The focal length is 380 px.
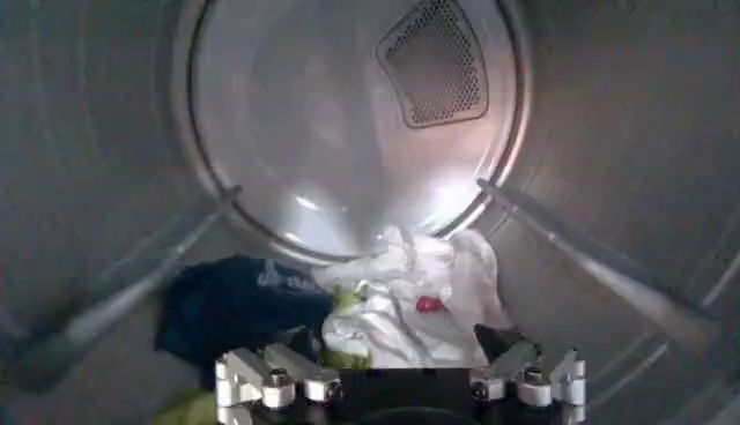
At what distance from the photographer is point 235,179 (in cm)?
66.5

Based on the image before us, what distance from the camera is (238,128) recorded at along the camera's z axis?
65.6 cm

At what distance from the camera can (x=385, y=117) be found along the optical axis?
2.196 feet

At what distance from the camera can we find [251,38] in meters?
0.605

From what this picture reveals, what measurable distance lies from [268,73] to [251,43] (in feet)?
0.167

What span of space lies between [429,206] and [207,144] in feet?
1.317

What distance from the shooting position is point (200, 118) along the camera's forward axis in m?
0.624

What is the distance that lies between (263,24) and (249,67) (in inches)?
2.74

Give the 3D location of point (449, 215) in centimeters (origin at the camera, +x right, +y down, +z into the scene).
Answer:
(14.3, -0.4, 70.0)

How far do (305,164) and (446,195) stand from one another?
266 mm

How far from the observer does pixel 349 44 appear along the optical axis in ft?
2.027

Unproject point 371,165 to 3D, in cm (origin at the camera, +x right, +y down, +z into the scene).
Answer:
(0.1, -9.5, 70.2)

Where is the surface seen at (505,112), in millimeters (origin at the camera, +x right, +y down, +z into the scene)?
(234, -183, 662)

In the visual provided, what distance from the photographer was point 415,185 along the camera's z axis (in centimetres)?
71.0

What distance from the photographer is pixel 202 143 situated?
63.3cm

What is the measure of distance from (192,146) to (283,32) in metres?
0.235

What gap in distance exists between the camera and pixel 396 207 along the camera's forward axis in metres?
0.722

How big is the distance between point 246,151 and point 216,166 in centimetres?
5.8
